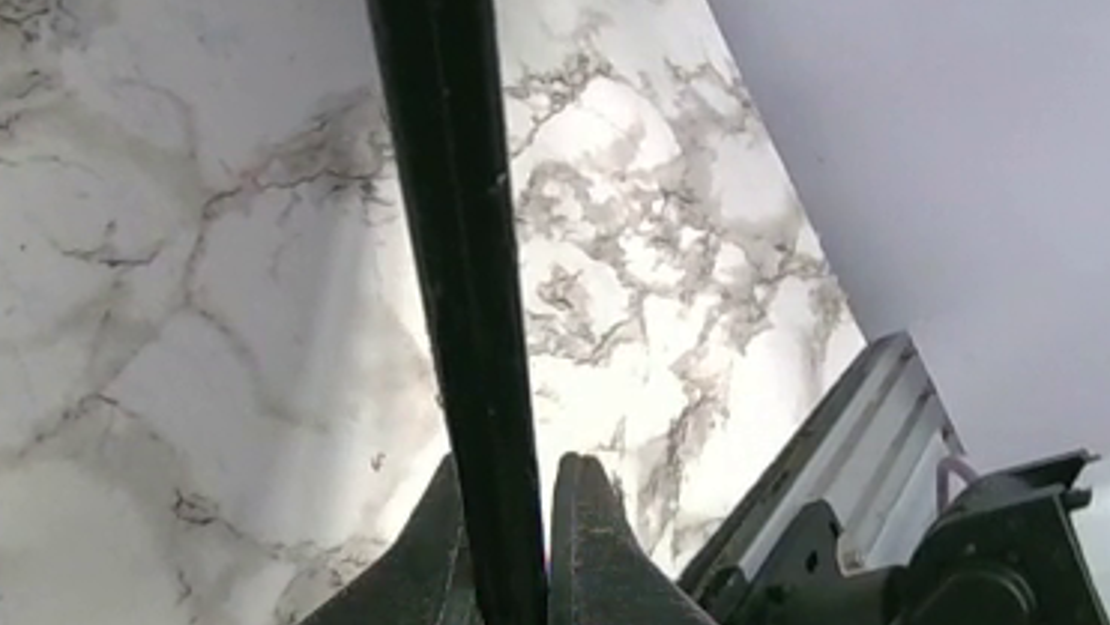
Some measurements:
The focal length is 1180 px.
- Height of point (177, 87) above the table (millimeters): 0
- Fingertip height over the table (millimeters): 165
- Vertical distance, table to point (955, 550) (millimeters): 103
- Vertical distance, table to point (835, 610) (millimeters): 45
